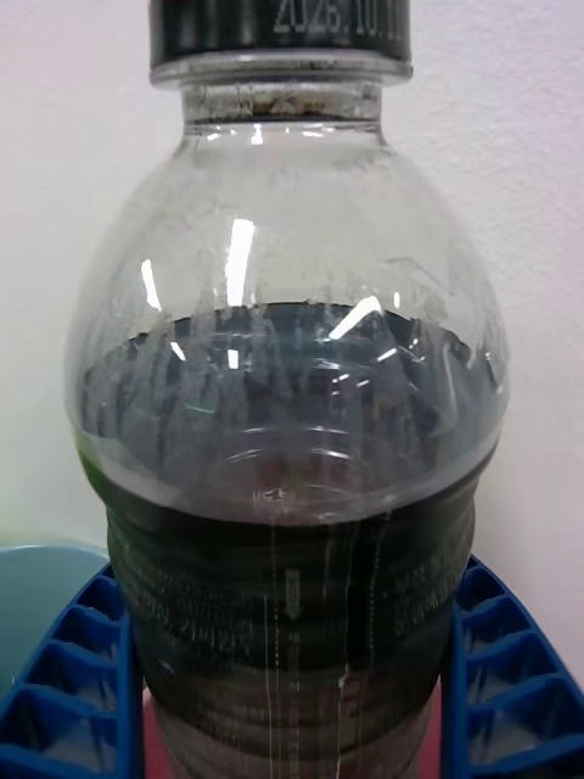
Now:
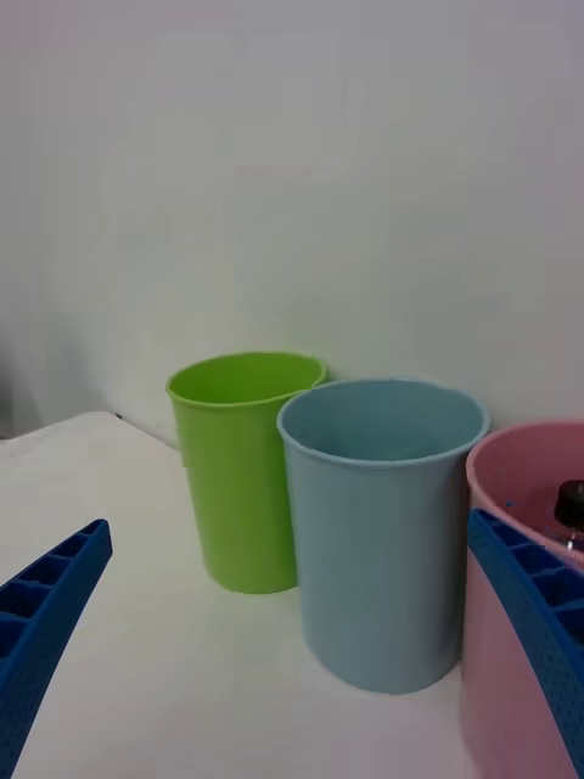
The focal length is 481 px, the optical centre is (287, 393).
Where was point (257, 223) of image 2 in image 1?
out of view
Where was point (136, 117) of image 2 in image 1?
out of view
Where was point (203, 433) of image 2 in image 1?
out of view
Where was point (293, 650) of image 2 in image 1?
out of view
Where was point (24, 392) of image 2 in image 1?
out of view
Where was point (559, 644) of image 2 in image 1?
on the gripper
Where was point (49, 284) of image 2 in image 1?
out of view
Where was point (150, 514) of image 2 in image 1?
out of view
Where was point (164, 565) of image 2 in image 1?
out of view
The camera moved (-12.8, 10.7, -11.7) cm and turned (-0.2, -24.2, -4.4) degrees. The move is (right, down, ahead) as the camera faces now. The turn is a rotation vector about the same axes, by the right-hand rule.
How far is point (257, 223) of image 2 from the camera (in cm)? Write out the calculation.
Match in image 1: out of view, so can't triangulate
Depth by eye ≈ 53.4 cm
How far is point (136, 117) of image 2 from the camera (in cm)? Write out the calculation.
Match in image 1: out of view, so can't triangulate
Depth by eye ≈ 62.9 cm
